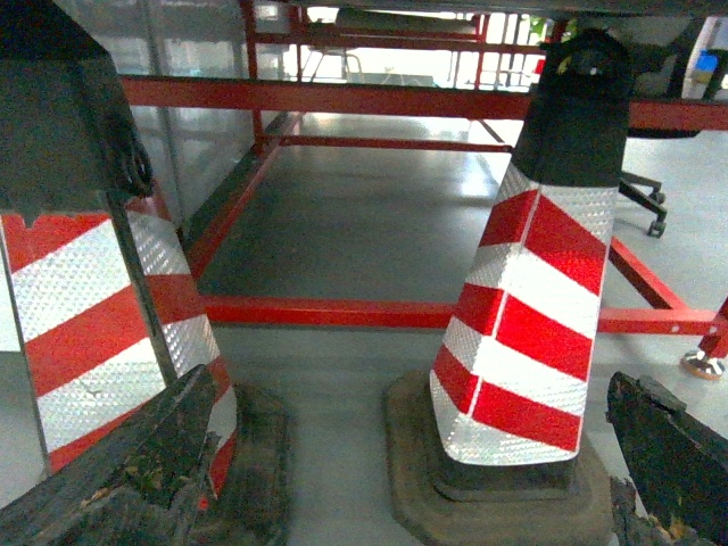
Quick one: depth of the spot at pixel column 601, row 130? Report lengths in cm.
49 centimeters

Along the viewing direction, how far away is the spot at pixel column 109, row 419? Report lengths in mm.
494 millimeters

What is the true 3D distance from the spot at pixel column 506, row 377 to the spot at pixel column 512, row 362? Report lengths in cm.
2 centimeters

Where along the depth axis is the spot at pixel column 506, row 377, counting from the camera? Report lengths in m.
0.61 meters

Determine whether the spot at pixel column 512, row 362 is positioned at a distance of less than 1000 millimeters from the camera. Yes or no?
yes

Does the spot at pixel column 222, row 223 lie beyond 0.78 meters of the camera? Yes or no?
yes

